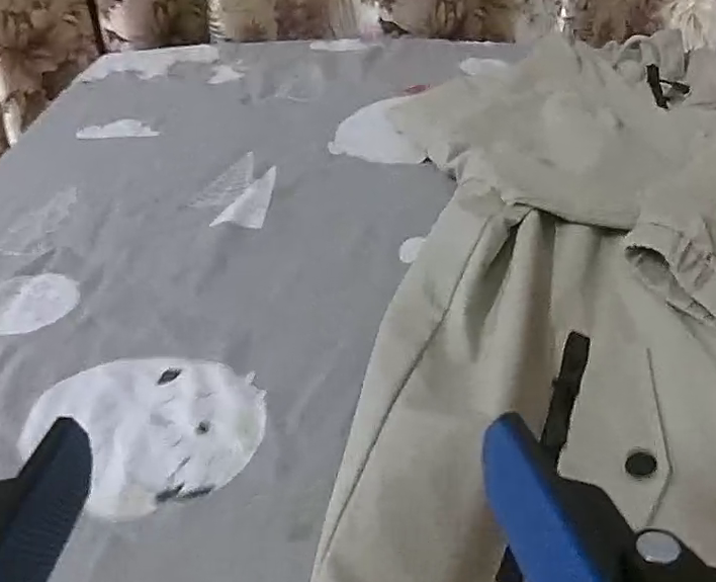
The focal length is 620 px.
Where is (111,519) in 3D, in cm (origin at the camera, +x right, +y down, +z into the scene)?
(-10.1, 9.8, 23.4)

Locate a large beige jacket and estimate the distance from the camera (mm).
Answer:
[687, 397], 265 mm

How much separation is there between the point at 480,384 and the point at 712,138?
0.912 ft

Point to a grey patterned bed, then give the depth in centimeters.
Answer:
(131, 276), 35.3 centimeters

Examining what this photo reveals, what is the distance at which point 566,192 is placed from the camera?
0.375m

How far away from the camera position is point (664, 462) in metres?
0.242

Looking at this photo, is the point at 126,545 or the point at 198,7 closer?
the point at 126,545

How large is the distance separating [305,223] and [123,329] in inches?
5.33

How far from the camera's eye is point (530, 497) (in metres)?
0.096

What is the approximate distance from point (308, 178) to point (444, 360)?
0.679ft

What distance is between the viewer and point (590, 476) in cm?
24.2

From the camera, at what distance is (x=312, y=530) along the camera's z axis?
0.776 feet

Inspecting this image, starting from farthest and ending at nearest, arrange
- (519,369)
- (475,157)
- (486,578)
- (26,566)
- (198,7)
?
(198,7)
(475,157)
(519,369)
(486,578)
(26,566)

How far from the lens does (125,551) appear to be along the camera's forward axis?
0.225 metres

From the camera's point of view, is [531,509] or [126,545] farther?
[126,545]

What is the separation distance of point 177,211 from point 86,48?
471 mm

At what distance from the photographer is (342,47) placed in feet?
2.093

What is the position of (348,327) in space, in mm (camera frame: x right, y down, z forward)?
(-5, 19, 324)

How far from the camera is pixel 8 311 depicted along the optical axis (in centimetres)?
32.8
